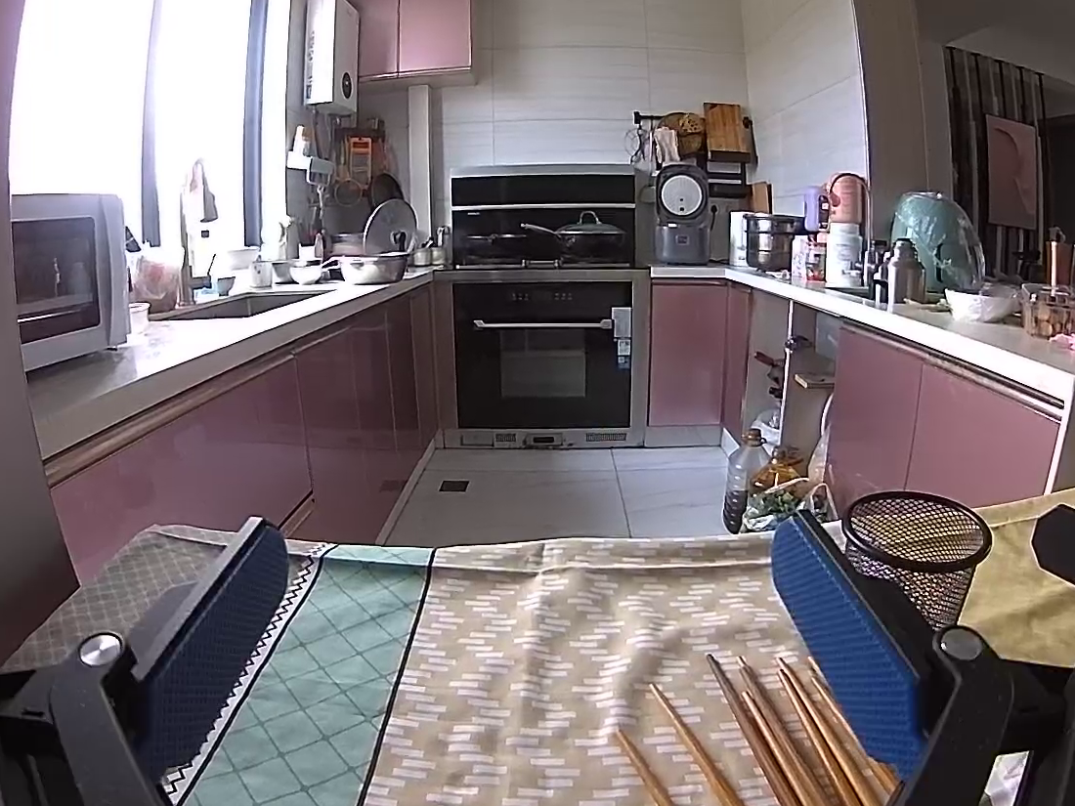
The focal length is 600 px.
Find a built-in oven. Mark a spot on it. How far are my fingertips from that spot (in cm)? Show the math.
Where the fingertips would meet: pixel (528, 507), depth: about 13.1 cm
Built-in oven: pixel (551, 347), depth: about 257.7 cm
Ahead = object depth - fingertip depth = 257.7 - 13.1 = 244.6 cm
Right of the fingertips: about 9.6 cm
Down from the fingertips: about -4.7 cm
Distance = sqrt(ahead^2 + right^2 + down^2) = sqrt(244.6^2 + 9.6^2 + (-4.7)^2) = 244.8 cm
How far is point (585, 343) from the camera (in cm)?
256.5
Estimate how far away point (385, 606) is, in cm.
37.6
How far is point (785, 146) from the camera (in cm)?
243.6
